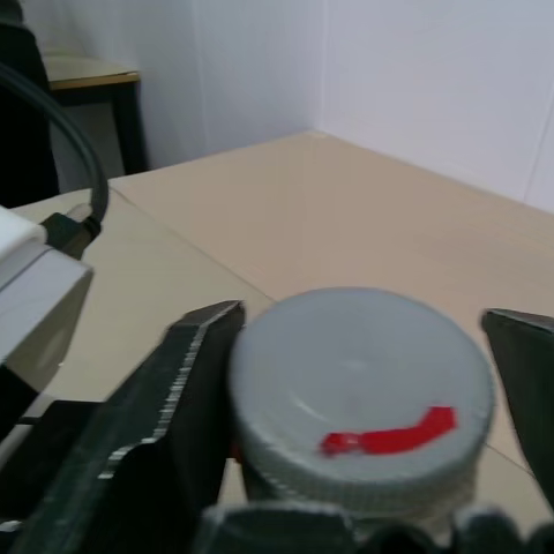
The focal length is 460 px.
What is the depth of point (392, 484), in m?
0.060
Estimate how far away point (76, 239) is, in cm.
11.2
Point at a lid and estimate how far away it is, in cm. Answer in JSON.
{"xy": [361, 394], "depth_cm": 7.0}
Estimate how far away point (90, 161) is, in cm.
14.8
